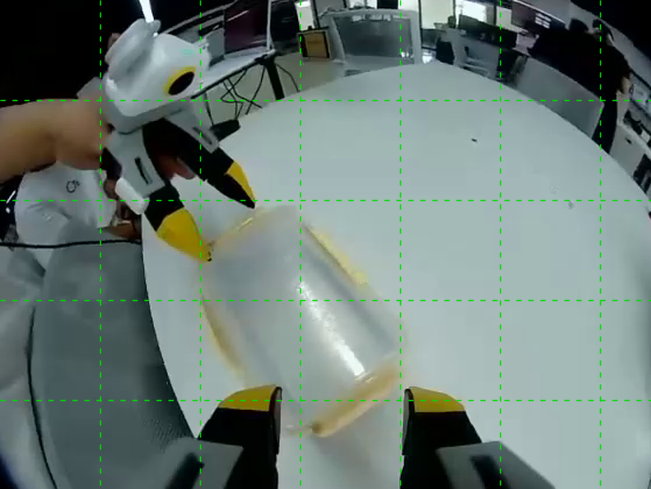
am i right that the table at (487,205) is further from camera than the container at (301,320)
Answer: Yes
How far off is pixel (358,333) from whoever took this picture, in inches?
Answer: 8.3 in
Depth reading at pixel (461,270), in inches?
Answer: 8.9 in
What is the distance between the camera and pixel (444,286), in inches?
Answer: 8.7 in
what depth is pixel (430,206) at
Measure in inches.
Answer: 11.1 in
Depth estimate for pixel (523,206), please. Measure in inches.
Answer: 10.2 in
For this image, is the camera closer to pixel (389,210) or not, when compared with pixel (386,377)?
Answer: No
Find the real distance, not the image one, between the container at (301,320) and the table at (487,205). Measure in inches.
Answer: 10.7 in
